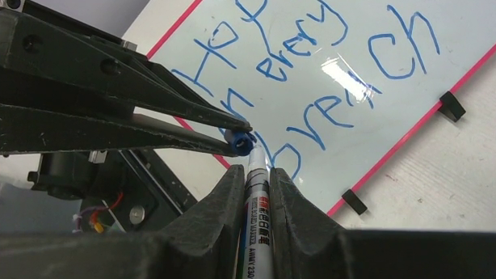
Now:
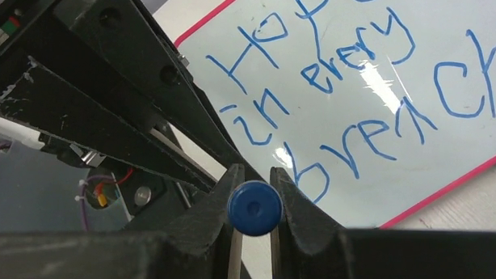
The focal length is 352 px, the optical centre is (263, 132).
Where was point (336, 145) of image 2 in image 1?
[300, 124]
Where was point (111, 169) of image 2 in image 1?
[101, 197]
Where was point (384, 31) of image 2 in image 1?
[320, 19]
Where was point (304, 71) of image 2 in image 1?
[259, 66]
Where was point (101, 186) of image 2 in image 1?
[95, 215]
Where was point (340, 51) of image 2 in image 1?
[286, 43]
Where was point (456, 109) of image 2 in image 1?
[393, 73]
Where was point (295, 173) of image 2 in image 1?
[269, 156]
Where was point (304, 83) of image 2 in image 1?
[261, 77]
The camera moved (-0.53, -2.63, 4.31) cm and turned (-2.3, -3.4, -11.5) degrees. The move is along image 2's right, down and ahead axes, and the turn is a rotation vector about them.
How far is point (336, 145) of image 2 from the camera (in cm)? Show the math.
Same point in image 1: (300, 124)
Lens distortion: small
Corrected for the turn = (300, 124) rotated by (2.3, 3.4, 11.5) degrees = (323, 120)
Disparity in y = 120 - 145 = -25 px
Pixels from centre = 120 - 132 = -12 px
Depth = (focal length · move down - pixels from centre · move ahead) / disparity = (352 · (-2.63) - (-12) · 4.31) / (-25) = (-925.76 - (-51.72)) / (-25) = -874.04 / (-25) = 35.0 cm
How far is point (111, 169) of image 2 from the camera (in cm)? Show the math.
Same point in image 1: (101, 197)
Lens distortion: small
Corrected for the turn = (101, 197) rotated by (2.3, 3.4, 11.5) degrees = (118, 151)
Disparity in y = 151 - 169 = -18 px
Pixels from centre = 151 - 132 = 19 px
Depth = (focal length · move down - pixels from centre · move ahead) / disparity = (352 · (-2.63) - 19 · 4.31) / (-18) = (-925.76 - 81.89) / (-18) = -1007.65 / (-18) = 56.0 cm
